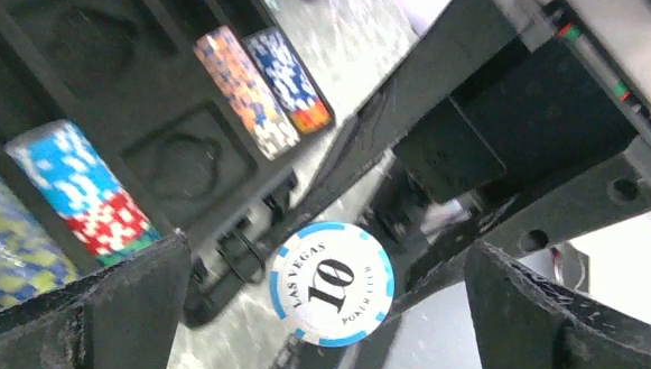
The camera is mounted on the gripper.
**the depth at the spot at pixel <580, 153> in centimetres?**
approx. 16.0 centimetres

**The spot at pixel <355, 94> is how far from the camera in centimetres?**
approx. 60.1 centimetres

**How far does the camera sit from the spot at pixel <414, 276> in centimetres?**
approx. 18.3 centimetres

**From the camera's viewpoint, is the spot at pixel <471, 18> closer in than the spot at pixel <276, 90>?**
yes

